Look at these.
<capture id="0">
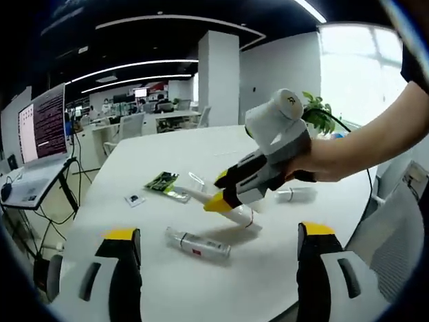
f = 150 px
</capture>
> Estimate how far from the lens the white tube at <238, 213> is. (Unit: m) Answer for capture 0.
0.247 meters.
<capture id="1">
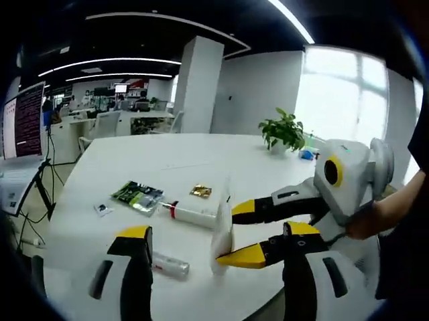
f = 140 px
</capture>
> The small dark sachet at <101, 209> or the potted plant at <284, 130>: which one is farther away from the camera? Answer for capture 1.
The potted plant.
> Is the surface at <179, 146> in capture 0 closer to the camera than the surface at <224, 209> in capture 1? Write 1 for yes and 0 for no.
0
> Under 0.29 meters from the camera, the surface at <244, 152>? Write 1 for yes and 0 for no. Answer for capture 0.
0
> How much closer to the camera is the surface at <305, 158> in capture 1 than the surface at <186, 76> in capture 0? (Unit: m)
4.657 meters.
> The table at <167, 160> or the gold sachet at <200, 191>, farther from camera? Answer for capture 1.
The table.
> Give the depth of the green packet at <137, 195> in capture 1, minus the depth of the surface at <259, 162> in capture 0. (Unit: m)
0.150 meters.
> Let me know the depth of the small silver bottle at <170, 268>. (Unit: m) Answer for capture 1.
0.188 meters.
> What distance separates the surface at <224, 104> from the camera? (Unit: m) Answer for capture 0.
3.013 meters.
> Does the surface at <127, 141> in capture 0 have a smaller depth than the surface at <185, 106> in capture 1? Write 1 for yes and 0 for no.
1
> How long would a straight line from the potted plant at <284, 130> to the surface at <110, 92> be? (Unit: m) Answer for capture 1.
6.008 meters.
